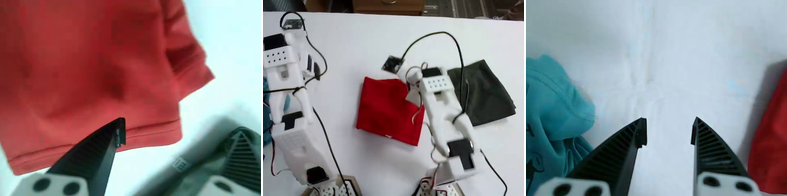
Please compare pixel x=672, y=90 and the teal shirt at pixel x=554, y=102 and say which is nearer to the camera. the teal shirt at pixel x=554, y=102
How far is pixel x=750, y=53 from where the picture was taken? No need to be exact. 20 centimeters
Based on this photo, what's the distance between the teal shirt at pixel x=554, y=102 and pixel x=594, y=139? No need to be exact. 7 centimeters
